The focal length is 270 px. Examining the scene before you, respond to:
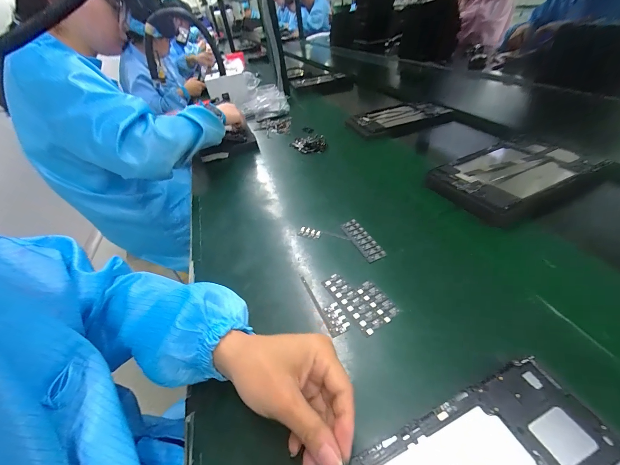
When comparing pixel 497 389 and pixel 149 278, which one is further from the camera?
pixel 149 278

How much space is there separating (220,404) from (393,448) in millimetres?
169

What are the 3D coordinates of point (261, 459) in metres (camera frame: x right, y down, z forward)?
(-0.043, 0.201, 0.238)

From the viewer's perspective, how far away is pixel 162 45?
1.29m

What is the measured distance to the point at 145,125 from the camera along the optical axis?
20.38 inches

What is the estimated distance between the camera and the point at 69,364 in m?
0.20

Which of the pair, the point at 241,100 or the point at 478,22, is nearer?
the point at 241,100

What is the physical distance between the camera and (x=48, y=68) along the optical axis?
49.1 cm

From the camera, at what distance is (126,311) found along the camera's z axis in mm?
268

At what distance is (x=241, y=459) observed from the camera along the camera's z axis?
24.0 centimetres

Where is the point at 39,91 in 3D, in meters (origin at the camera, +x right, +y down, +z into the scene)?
(-0.518, -0.270, 0.516)

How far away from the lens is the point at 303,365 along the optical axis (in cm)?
20.7

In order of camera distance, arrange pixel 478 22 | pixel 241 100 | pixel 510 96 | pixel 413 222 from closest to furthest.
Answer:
1. pixel 413 222
2. pixel 510 96
3. pixel 241 100
4. pixel 478 22

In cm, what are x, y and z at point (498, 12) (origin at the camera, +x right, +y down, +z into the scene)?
(83.3, -97.2, 119.2)

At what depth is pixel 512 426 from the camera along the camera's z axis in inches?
7.89

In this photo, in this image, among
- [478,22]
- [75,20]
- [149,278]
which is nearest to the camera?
[149,278]

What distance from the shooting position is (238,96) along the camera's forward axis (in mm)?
1083

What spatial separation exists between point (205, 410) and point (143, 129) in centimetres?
49.5

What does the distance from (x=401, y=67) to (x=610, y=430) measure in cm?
151.0

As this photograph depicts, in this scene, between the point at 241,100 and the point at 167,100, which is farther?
the point at 167,100

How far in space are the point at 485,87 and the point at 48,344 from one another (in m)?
1.23

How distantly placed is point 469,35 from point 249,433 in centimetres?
168.6

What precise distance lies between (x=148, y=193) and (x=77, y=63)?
0.958ft
